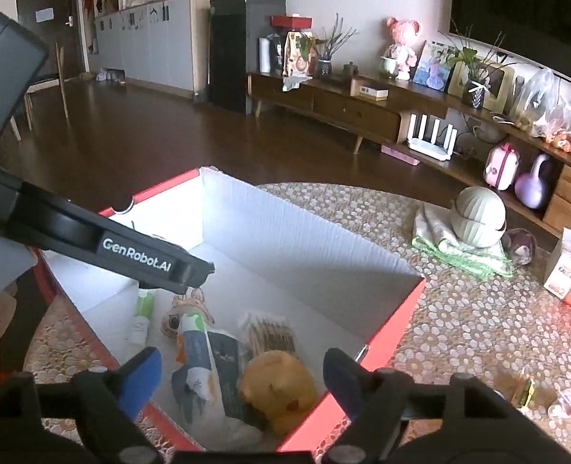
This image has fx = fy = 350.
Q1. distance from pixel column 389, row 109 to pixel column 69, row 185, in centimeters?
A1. My estimate is 176.4 cm.

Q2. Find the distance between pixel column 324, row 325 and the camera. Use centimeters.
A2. Depth: 35.8 cm.

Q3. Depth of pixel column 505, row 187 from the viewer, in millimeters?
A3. About 1445 mm from the camera.

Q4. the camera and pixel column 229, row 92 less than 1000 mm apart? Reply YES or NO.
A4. NO.

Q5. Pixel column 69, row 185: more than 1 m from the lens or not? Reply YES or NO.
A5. YES.

